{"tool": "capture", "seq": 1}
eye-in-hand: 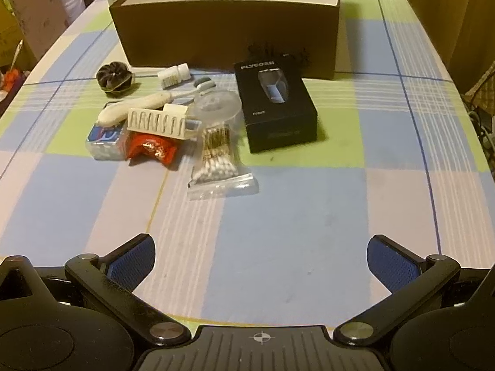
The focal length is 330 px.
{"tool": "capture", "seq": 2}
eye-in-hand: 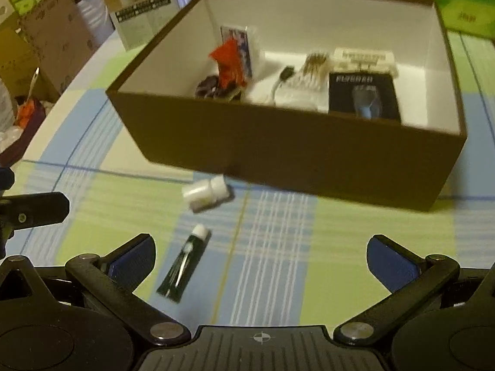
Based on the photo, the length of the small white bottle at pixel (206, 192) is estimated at 5.2 cm.
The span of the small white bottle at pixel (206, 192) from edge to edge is 3.5 cm.
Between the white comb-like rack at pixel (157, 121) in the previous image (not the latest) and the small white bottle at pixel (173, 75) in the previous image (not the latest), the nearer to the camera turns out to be the white comb-like rack.
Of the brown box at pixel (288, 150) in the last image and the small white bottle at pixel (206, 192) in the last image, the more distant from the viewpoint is the small white bottle.
